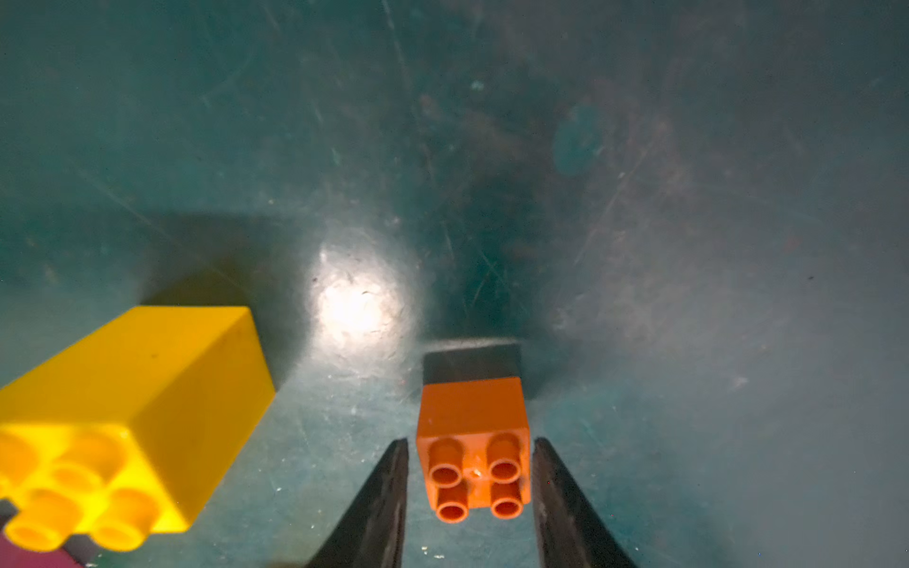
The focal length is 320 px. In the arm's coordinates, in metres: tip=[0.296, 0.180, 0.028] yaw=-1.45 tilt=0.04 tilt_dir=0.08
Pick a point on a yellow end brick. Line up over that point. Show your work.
Yellow end brick: at (128, 422)
Where the gripper would land: (461, 461)
Error right in the picture ~ -0.061 m
Error up in the picture ~ 0.039 m
Picture right, in the arm's axes = (cos(yaw), sin(yaw)) = (cos(-1.45), sin(-1.45)) = (0.121, -0.993)
Picture up, in the arm's axes = (-sin(yaw), cos(yaw)) = (0.993, 0.121)
Move = error right * picture right + error up * picture up = -0.061 * (0.121, -0.993) + 0.039 * (0.993, 0.121) = (0.031, 0.065) m
Goal = tip + move = (0.296, 0.180) + (0.031, 0.065) = (0.327, 0.245) m
Length of the move = sqrt(0.031**2 + 0.065**2) = 0.072 m
Lined up already (within 0.02 m)? 0.072 >= 0.02, so no
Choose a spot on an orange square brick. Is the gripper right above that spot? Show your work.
Orange square brick: at (471, 429)
Where the gripper would land: (461, 461)
Error right in the picture ~ 0.003 m
Error up in the picture ~ 0.018 m
Picture right, in the arm's axes = (cos(yaw), sin(yaw)) = (cos(-1.45), sin(-1.45)) = (0.121, -0.993)
Picture up, in the arm's axes = (-sin(yaw), cos(yaw)) = (0.993, 0.121)
Move = error right * picture right + error up * picture up = 0.003 * (0.121, -0.993) + 0.018 * (0.993, 0.121) = (0.018, -0.001) m
Goal = tip + move = (0.296, 0.180) + (0.018, -0.001) = (0.314, 0.179) m
Length of the move = sqrt(0.018**2 + (-0.001)**2) = 0.018 m
Lined up (within 0.02 m)? 0.018 < 0.02, so yes
